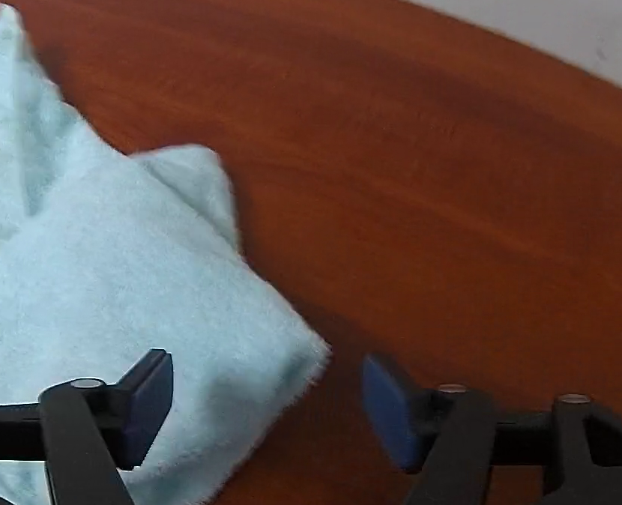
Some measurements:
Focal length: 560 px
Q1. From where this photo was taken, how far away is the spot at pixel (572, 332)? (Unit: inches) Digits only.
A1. 11.6

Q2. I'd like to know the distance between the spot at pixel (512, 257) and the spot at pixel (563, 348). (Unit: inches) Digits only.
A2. 2.6

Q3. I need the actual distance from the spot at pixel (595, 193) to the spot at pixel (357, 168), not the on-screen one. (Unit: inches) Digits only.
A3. 7.0

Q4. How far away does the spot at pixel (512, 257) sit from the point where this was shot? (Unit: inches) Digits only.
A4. 12.7

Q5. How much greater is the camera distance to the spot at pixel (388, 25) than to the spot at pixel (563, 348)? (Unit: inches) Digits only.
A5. 6.9

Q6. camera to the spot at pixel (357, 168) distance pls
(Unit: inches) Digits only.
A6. 13.9

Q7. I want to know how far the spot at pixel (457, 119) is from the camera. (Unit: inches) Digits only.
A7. 15.5

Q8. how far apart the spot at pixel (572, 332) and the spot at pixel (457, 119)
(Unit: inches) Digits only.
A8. 7.0

